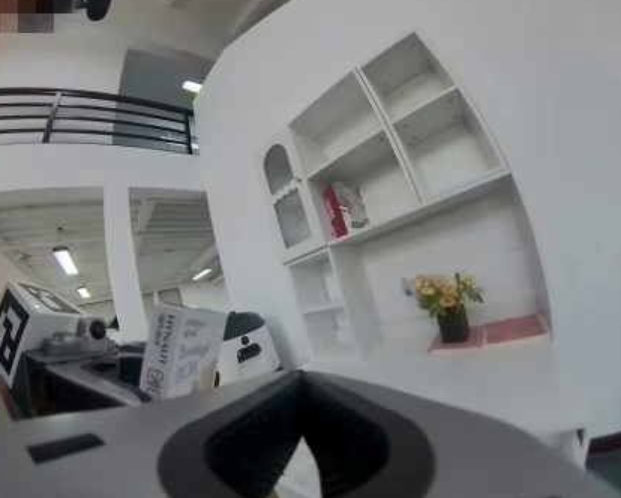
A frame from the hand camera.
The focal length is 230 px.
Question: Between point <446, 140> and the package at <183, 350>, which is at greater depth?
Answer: point <446, 140>

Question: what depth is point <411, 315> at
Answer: 0.96 m

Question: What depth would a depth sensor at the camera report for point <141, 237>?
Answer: 2.80 m

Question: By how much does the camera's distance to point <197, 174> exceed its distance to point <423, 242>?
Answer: 1.27 m

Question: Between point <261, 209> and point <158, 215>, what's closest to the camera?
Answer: point <261, 209>

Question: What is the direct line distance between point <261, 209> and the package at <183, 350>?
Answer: 1.54 m

